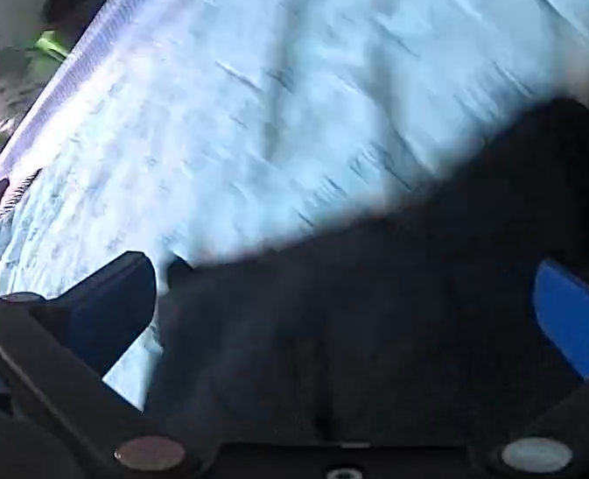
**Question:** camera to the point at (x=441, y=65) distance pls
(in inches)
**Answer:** ~10.6 in

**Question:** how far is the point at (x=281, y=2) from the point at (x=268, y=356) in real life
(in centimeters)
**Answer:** ~31.0 cm

